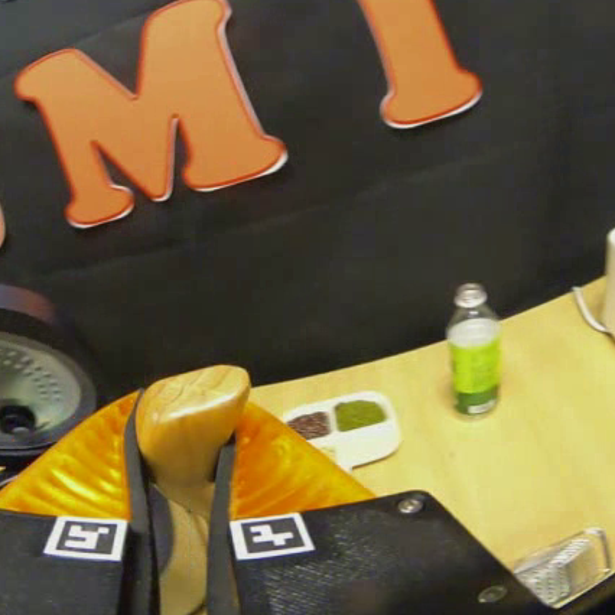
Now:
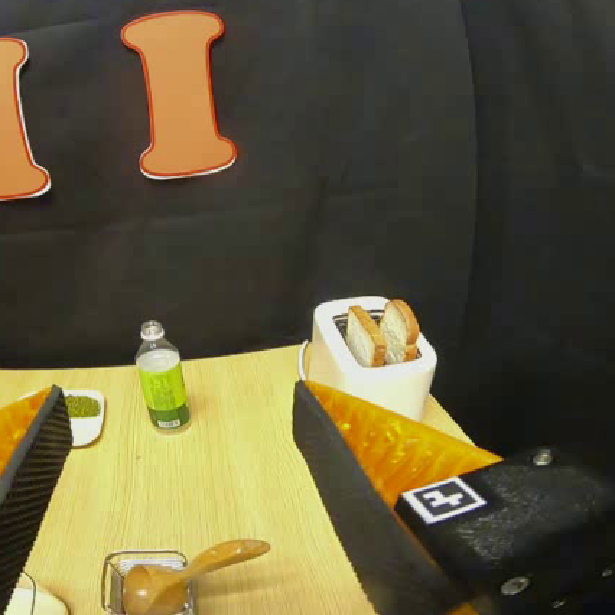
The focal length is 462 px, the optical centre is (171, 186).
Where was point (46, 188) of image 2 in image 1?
[281, 161]
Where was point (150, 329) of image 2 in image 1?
[467, 294]
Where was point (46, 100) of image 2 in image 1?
[260, 59]
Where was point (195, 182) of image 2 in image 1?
[442, 126]
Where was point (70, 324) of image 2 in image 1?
[324, 318]
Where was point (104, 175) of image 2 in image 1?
[341, 135]
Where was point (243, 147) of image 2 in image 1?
[484, 78]
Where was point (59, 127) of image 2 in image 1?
[282, 88]
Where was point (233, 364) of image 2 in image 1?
[514, 327]
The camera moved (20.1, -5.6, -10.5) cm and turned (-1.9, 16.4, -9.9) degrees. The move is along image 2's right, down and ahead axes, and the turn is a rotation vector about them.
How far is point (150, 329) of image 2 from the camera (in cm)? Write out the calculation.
In image 1: (467, 294)
Lens distortion: too large to triangulate
Estimated depth ≈ 59.6 cm
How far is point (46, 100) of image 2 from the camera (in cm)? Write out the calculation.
In image 1: (260, 59)
Lens distortion: too large to triangulate
Estimated depth ≈ 76.9 cm
